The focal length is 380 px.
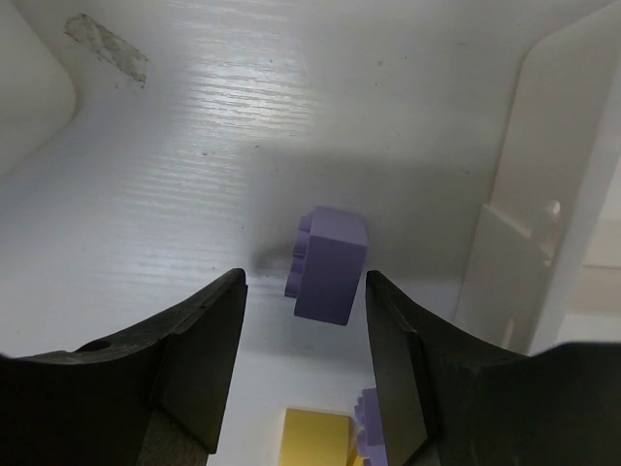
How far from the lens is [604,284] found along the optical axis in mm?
154

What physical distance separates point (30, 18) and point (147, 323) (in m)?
0.117

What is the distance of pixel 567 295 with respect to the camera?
0.296ft

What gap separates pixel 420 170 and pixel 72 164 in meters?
0.134

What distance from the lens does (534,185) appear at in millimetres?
106

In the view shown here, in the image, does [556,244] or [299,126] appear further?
[299,126]

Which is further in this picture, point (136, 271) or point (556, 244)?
point (136, 271)

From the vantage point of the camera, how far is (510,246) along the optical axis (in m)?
0.117

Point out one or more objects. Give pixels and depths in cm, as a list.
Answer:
- wider container [29,87]: 12.9 cm
- lilac lego [330,264]: 12.4 cm

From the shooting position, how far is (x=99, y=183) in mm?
148

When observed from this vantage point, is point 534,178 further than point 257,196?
No

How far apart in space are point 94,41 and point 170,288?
9.8cm

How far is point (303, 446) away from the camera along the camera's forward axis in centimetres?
17.7

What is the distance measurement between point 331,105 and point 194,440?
111mm

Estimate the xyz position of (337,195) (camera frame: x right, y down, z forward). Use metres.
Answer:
(0.007, -0.013, 0.147)

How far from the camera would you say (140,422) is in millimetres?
65

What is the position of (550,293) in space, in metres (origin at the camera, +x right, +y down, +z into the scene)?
(0.056, 0.015, 0.092)

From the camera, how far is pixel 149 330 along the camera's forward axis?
0.283 feet
